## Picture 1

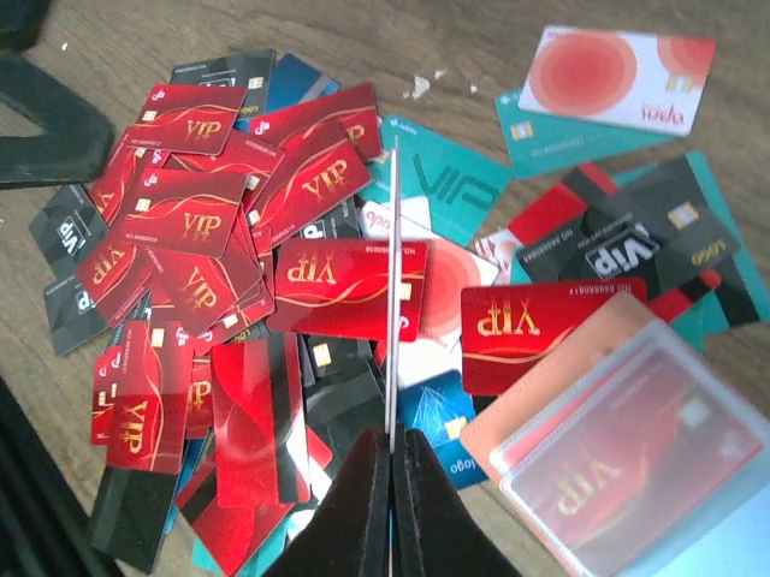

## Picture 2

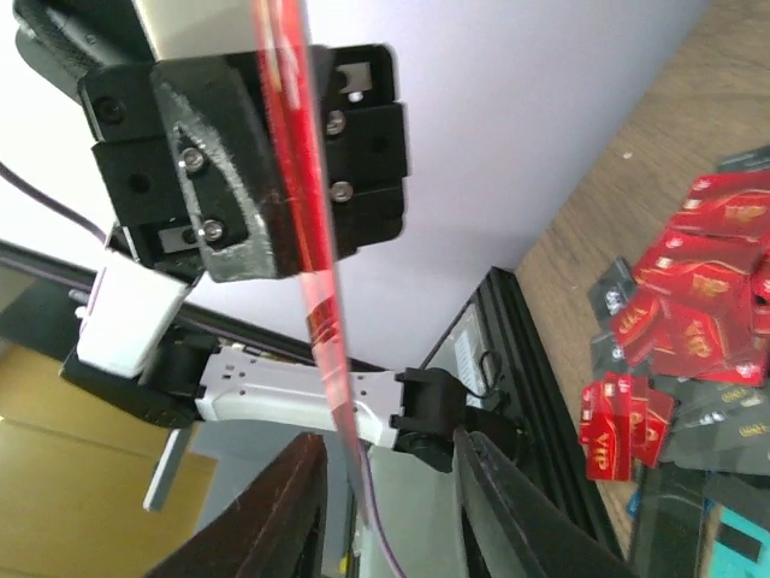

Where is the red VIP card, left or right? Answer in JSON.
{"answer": "right"}
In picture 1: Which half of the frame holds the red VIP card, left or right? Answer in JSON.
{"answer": "left"}
